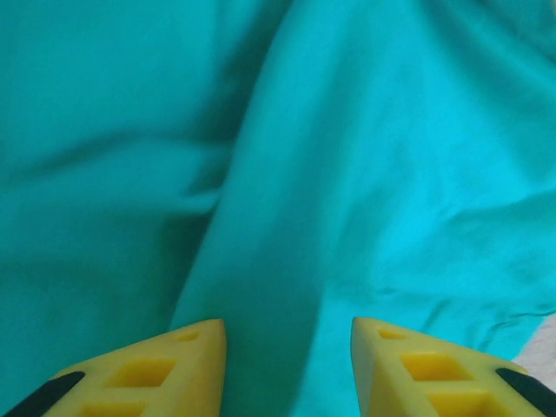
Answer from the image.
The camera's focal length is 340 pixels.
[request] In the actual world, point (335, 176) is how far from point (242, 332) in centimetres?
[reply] Around 5.5 centimeters
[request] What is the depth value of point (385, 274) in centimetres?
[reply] Around 13.0 centimeters
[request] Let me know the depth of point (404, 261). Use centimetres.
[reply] Around 13.5 centimeters
